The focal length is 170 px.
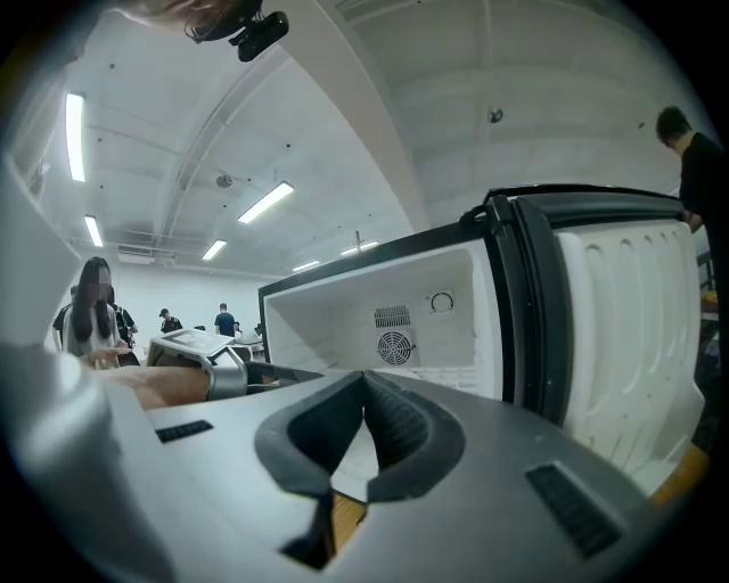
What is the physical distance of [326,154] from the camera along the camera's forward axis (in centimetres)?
229.0

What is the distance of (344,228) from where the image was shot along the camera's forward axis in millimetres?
4733

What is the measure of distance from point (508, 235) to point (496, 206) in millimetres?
22

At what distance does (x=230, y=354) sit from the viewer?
12.3cm

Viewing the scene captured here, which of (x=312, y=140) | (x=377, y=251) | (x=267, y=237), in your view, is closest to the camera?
(x=377, y=251)

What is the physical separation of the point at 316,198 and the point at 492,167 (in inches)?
147.76

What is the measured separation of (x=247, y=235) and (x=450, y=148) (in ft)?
16.235

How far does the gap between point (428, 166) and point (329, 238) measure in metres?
3.389

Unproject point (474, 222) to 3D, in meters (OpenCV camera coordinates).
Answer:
(0.102, -0.062, 0.139)

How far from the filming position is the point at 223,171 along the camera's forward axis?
1979 millimetres

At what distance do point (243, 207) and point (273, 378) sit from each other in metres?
4.151

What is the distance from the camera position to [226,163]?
1853 millimetres

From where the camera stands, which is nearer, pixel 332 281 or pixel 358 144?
pixel 332 281

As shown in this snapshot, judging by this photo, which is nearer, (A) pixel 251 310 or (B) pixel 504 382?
(B) pixel 504 382

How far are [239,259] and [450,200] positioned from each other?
616.2 centimetres

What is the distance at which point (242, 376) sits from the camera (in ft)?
0.361

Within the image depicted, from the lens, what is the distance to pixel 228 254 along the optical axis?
4.450 m

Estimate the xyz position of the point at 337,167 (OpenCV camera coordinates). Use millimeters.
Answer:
(-469, -2114, 2630)

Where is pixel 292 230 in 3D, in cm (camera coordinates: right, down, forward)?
(-194.3, -156.3, 429.0)

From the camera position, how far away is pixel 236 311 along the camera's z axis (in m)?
4.494

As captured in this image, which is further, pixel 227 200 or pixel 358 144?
pixel 227 200

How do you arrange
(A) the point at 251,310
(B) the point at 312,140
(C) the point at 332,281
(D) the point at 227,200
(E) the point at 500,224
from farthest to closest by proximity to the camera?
(A) the point at 251,310, (D) the point at 227,200, (B) the point at 312,140, (C) the point at 332,281, (E) the point at 500,224

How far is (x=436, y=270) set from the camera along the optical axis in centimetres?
20.2
